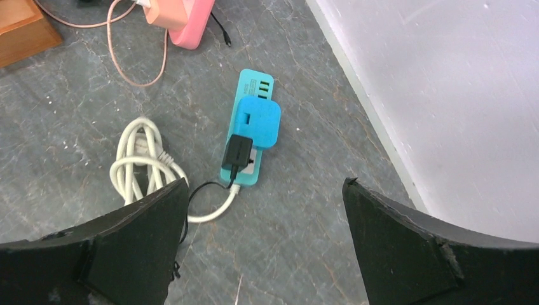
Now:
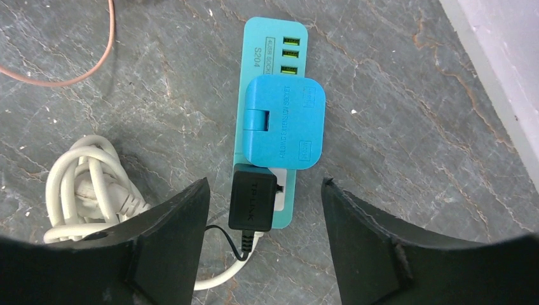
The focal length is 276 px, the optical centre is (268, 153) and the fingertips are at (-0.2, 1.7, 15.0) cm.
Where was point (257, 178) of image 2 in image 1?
[242, 139]
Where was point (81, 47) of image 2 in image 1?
[143, 72]
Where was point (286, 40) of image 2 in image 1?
[262, 82]
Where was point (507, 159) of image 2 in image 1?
[388, 169]
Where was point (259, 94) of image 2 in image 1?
[245, 105]
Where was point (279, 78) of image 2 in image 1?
[257, 98]
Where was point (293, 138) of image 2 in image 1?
[262, 130]
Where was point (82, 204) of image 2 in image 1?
[137, 150]
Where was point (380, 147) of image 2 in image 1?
[313, 151]
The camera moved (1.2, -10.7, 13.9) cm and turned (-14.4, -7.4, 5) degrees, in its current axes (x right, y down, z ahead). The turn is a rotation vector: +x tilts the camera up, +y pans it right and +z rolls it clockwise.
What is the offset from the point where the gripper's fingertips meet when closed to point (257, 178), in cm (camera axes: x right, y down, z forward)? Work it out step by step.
Match in image 1: (242, 139)
Lens distortion: small
Without the rotation = (242, 139) rotated by (14.4, 7.4, -5) degrees = (273, 68)
Shift in y = 68 - 178 = -110 px
Pixels from centre = 68 - 153 = -85 px
Depth = (focal length · move down - pixels from centre · move ahead) / shift = (276 · (-10.7) - (-85) · 13.9) / (-110) = (-2953.2 - (-1181.5)) / (-110) = -1771.7 / (-110) = 16.1 cm
Right of the camera = (x - centre x) · depth / focal length = (257 - 268) · 16.1 / 276 = -0.6 cm
Down from the camera = (y - centre y) · depth / focal length = (178 - 153) · 16.1 / 276 = 1.5 cm
From the fingertips = (right, down, depth) - fingertips = (-0.6, 1.5, 16.1) - (-0.2, 1.7, 15.0) = (-0.4, -0.2, 1.1) cm
Between the fingers? maybe
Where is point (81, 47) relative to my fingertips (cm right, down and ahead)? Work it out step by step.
Match in image 1: (143, 72)
Lens distortion: small
Without the rotation = (143, 72) rotated by (14.4, 7.4, -5) degrees = (163, 7)
Shift in x = 163 - 81 = 82 px
Pixels from centre = 163 - 268 = -105 px
Depth = (focal length · move right - pixels from centre · move ahead) / shift = (276 · 1.2 - (-105) · 13.9) / 82 = (331.2 - (-1459.5)) / 82 = 1790.7 / 82 = 21.8 cm
Right of the camera ≈ -15.0 cm
Down from the camera ≈ -8.4 cm
From the fingertips = (right, down, depth) - fingertips = (-15.0, -8.4, 21.8) - (-0.2, 1.7, 15.0) = (-14.8, -10.1, 6.8) cm
Between the fingers? no
